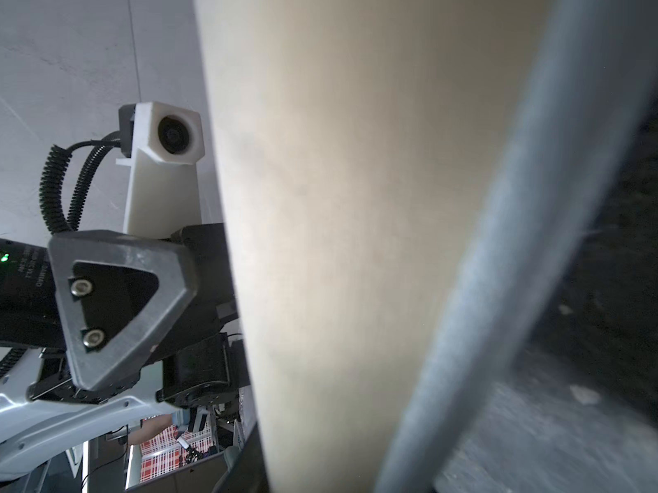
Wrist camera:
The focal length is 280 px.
> What is the distance between the camera and the point at (631, 351)? A rough figure will do.
It's 8 cm away.
> Which object, the point at (31, 378) or the point at (89, 25), has more distance to the camera?
The point at (89, 25) is the more distant one.
> Compute the norm of the vector from the point at (631, 351) to the point at (89, 25). A rough figure will do.
Somewhere around 67 cm.
> Estimate the true distance between the point at (31, 378) and the point at (612, 426). A rough figure will do.
Best guess: 39 cm.
> Is the point at (35, 392) less than 40 cm away from where the picture was taken? (Y/N)
Y.
> The point at (626, 236) is how far from the camera? A rough figure will do.
I'd say 8 cm.
